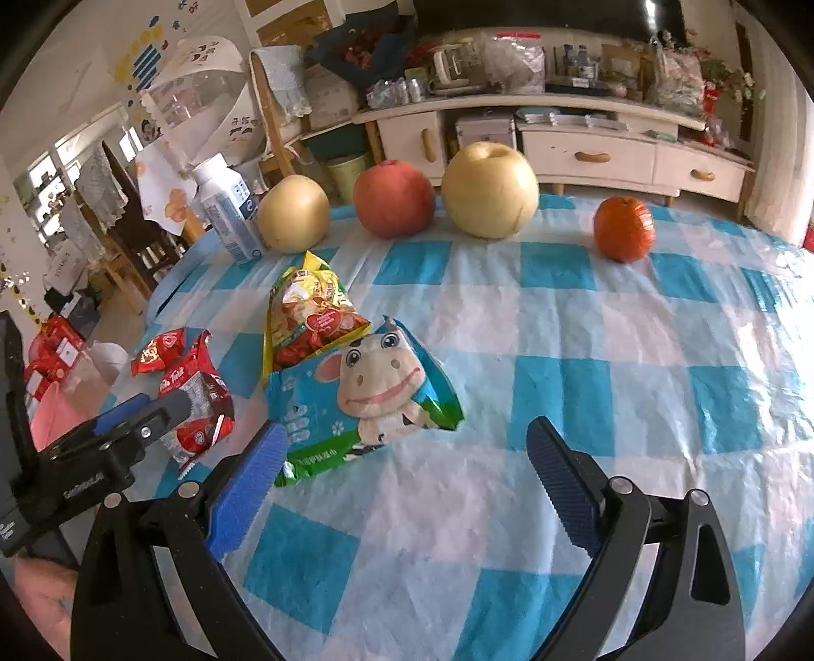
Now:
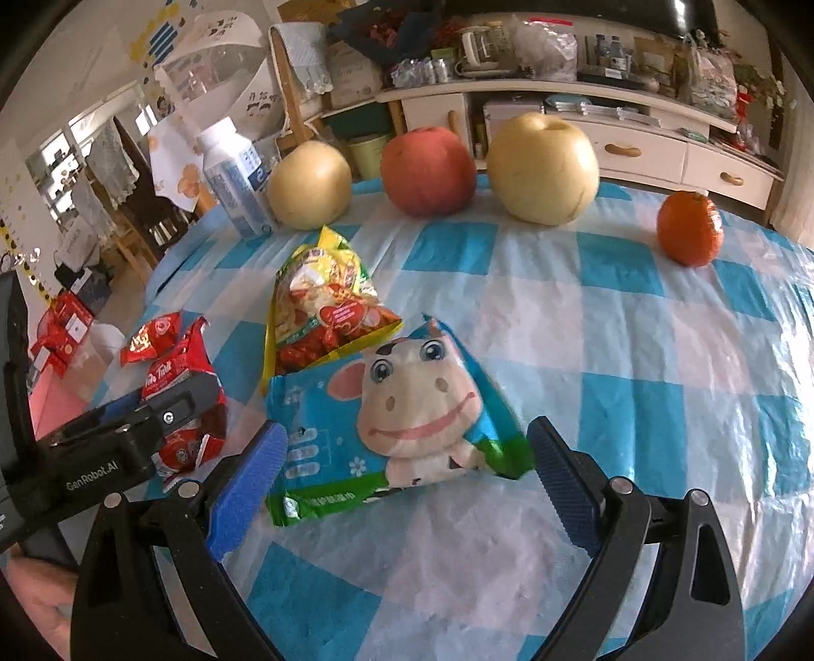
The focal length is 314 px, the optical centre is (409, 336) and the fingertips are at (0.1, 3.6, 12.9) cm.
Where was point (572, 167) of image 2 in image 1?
[511, 189]
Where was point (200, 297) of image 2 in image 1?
[201, 315]
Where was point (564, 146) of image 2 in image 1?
[503, 171]
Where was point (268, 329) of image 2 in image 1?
[265, 337]
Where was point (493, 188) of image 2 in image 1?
[447, 211]
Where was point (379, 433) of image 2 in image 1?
[352, 401]
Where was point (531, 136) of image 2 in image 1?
[474, 164]
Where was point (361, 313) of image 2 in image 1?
[339, 319]
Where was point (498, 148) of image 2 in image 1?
[449, 176]
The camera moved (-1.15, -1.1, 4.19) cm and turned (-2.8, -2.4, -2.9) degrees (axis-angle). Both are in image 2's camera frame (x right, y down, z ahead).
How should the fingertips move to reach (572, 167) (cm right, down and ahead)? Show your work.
In image 1: (511, 189)
Lens distortion: too large to triangulate
Depth by eye ≈ 15.1 cm
Right of the camera ≈ 9.9 cm
Down from the camera ≈ -10.3 cm
From the fingertips = (right, down, depth) − fingertips = (9.9, -10.3, 15.1) − (0.1, 3.6, 12.9) = (9.8, -13.9, 2.2) cm
Between the fingers? no
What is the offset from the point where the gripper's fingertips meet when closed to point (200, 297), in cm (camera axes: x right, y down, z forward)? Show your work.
In image 1: (201, 315)
Lens distortion: too large to triangulate
Depth by eye ≈ 25.2 cm
Right of the camera ≈ -20.1 cm
Down from the camera ≈ -3.8 cm
From the fingertips = (right, down, depth) − fingertips = (-20.1, -3.8, 25.2) − (0.1, 3.6, 12.9) = (-20.2, -7.4, 12.3) cm
Between the fingers? no
